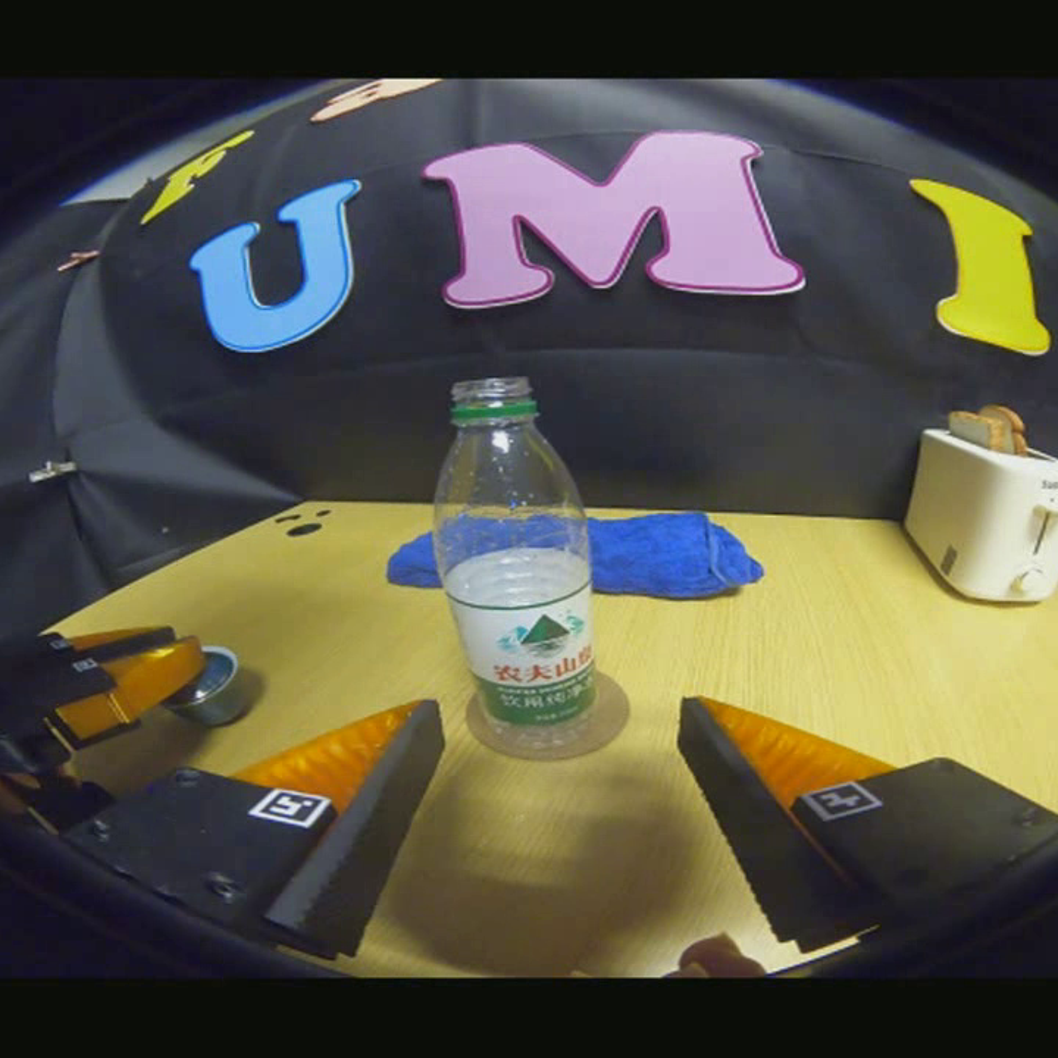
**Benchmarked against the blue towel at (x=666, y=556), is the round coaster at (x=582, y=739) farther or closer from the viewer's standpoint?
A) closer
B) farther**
A

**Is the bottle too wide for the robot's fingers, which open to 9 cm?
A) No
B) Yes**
A

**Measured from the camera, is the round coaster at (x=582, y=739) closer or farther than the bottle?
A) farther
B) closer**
A

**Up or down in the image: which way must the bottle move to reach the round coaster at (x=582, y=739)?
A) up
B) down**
B

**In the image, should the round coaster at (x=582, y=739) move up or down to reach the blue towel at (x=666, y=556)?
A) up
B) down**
A

